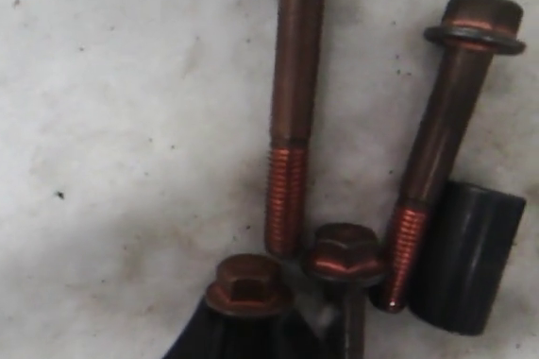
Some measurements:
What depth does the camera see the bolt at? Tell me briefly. The camera is 4.0 in from the bolt.
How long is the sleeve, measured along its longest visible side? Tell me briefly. It's 1.3 in long.
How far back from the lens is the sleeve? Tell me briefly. Its depth is about 4.1 in.
